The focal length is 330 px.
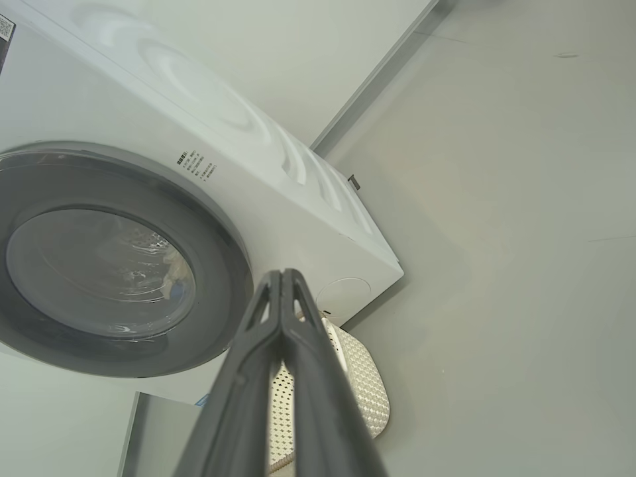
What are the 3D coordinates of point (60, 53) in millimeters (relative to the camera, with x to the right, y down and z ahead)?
(-256, -185, 289)

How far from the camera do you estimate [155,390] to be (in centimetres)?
66.9

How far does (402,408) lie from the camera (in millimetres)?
509

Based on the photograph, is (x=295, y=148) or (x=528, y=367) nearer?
(x=528, y=367)

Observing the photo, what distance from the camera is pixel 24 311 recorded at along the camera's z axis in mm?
475

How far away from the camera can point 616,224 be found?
423 millimetres

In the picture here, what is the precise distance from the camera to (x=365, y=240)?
1.846 feet

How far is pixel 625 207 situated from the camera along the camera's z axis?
1.391 feet

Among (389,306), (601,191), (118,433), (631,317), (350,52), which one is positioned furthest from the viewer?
(118,433)

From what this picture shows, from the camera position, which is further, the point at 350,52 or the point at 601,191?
the point at 350,52

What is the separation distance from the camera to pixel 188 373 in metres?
0.64

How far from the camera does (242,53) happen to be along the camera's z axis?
0.85m

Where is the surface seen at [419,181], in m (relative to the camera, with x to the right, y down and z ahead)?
(0.216, -0.122, 0.724)

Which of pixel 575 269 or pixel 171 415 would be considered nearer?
pixel 575 269

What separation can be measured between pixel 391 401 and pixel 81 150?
21.93 inches

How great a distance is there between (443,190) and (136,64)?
562 mm

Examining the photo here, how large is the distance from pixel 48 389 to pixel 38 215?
1.09 meters

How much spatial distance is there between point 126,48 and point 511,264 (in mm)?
610

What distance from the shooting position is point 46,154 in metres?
0.31

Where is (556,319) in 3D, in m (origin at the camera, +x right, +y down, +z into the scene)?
(0.290, 0.099, 0.422)

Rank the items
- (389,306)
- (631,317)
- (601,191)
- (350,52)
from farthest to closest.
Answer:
(350,52)
(389,306)
(601,191)
(631,317)

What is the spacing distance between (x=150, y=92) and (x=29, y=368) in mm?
1271

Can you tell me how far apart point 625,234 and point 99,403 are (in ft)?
5.14
